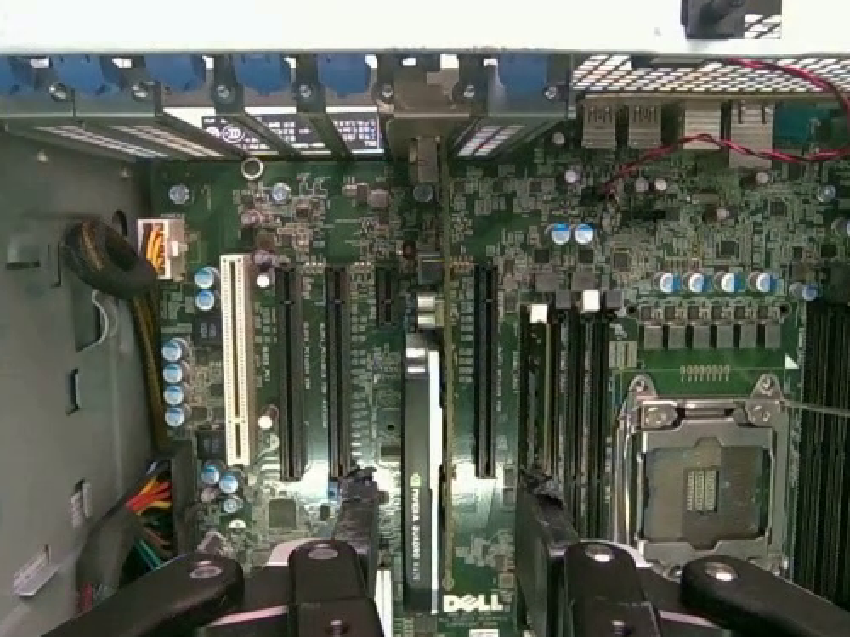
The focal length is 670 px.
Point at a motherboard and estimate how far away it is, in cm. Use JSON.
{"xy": [560, 315], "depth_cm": 26.9}
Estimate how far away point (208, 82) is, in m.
0.165
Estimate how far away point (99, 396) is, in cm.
24.1
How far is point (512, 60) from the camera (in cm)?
15.2
